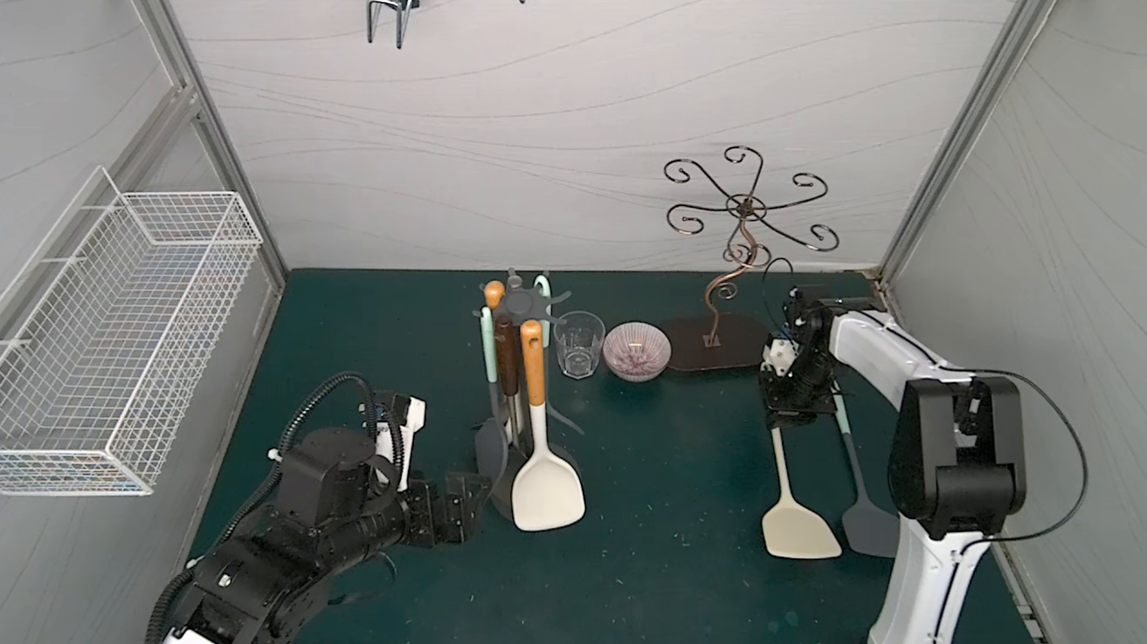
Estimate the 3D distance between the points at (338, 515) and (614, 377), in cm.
60.5
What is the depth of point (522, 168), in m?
1.097
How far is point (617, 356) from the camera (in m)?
1.087
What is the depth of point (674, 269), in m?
1.248
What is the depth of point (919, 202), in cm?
112.9
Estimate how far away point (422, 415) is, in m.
0.640
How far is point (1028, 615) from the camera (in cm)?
86.2
